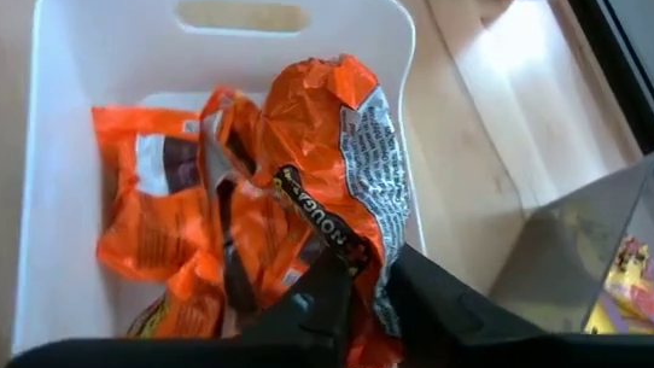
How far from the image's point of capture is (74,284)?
13.6cm

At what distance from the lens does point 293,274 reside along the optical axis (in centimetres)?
17.0

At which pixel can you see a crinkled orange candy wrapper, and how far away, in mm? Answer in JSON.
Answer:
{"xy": [328, 134], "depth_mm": 99}

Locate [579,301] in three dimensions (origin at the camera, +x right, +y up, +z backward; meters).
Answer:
(0.104, -0.048, -0.157)

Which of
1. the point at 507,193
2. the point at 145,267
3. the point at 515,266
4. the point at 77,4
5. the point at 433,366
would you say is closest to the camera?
the point at 433,366

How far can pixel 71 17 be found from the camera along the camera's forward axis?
14.1cm

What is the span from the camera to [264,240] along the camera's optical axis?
17.9 centimetres

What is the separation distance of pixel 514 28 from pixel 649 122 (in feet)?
0.406

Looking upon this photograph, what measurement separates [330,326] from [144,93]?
0.591ft

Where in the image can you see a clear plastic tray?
[591,238]

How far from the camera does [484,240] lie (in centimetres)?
23.8

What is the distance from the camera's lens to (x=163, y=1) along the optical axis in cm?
15.6

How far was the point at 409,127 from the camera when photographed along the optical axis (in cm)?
24.8

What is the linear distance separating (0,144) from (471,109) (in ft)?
0.868

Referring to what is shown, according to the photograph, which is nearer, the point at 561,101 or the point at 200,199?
the point at 200,199

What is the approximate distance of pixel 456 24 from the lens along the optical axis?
0.284 metres

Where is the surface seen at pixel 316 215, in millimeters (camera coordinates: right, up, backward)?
(-2, -7, -90)

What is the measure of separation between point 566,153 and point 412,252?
0.237m

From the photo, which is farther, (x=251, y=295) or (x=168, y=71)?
(x=168, y=71)

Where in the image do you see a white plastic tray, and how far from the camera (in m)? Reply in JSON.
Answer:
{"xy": [62, 50], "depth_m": 0.139}
